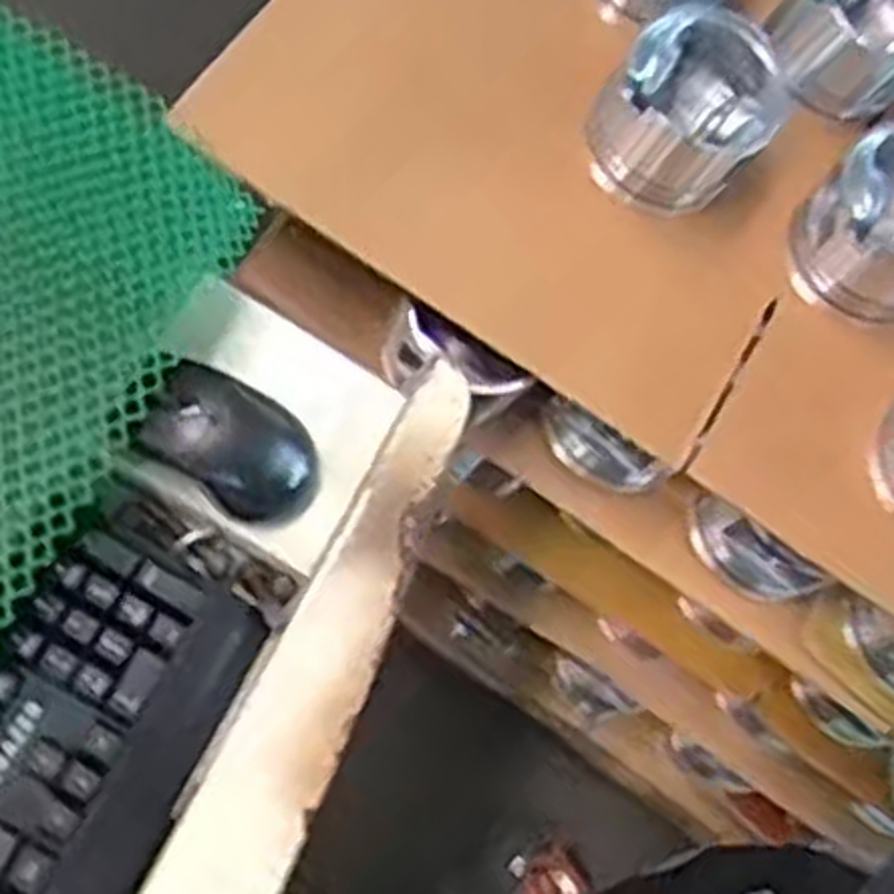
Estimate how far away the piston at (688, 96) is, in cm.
89.2
